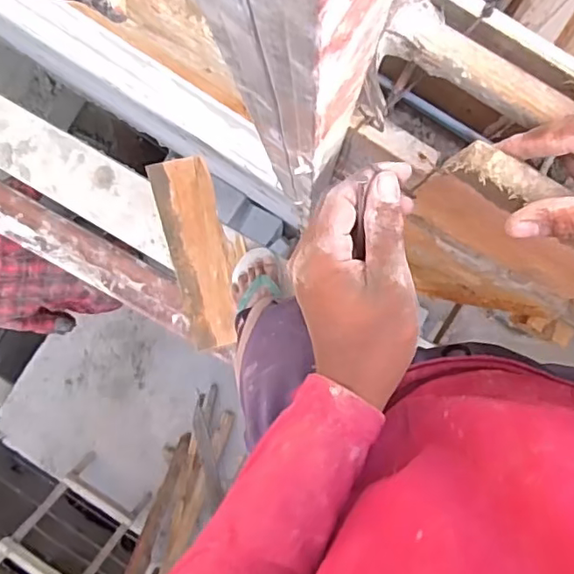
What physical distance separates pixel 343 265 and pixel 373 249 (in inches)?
0.83

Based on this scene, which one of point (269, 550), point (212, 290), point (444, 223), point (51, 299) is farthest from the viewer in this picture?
point (51, 299)

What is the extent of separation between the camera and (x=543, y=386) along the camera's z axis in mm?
428

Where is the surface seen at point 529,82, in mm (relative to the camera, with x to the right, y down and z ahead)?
(135, -113, 306)

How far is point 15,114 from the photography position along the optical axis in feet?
4.45

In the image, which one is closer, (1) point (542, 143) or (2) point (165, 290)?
(1) point (542, 143)

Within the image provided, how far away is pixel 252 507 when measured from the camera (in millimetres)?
341

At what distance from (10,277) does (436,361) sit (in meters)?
2.10

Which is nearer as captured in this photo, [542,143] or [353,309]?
[542,143]

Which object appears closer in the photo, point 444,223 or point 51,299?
point 444,223

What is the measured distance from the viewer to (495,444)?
32.5cm

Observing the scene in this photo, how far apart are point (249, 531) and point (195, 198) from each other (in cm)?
107.4

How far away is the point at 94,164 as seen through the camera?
1.35 meters

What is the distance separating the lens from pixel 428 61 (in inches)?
12.82

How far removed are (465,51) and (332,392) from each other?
0.21m

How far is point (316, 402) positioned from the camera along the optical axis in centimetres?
34.6

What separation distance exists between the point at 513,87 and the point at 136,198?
1.15m

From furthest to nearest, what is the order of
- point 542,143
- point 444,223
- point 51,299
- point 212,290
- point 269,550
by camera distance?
point 51,299, point 212,290, point 444,223, point 269,550, point 542,143

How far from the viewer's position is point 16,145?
1370 millimetres

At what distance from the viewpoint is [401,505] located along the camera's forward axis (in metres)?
0.31

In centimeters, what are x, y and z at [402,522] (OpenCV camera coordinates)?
(5.8, 11.7, 29.8)

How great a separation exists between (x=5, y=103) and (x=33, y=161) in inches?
5.85

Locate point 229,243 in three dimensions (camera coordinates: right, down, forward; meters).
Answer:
(-0.130, -0.101, 1.335)
